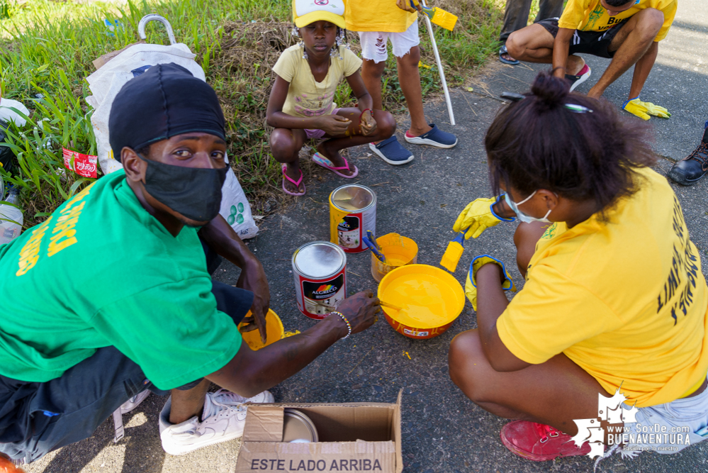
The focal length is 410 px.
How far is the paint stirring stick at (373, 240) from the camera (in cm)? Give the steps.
Edge pixels: (366, 230), (381, 248)
Physical size ≈ 13.9 cm
Size in pixels = √((381 - 366)² + (248 - 230)²) = 23 px
Distance = focal length · physical size / size in pixels = 410 · 13.9 / 23 = 247.8 cm
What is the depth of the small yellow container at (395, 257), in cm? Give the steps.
Edge pixels: (379, 236), (379, 282)
Physical size ≈ 27.6 cm
Size in pixels = 282 - 236 = 46 px
Distance = focal length · physical size / size in pixels = 410 · 27.6 / 46 = 246.0 cm
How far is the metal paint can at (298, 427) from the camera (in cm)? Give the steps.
Edge pixels: (282, 434), (318, 434)
Physical size ≈ 12.9 cm
Size in pixels = 318 - 282 = 36 px
Distance = focal length · physical size / size in pixels = 410 · 12.9 / 36 = 146.9 cm
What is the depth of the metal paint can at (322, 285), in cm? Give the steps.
Edge pixels: (318, 241), (318, 319)
Physical size ≈ 39.7 cm
Size in pixels = 319 - 241 = 78 px
Distance = focal length · physical size / size in pixels = 410 · 39.7 / 78 = 208.7 cm
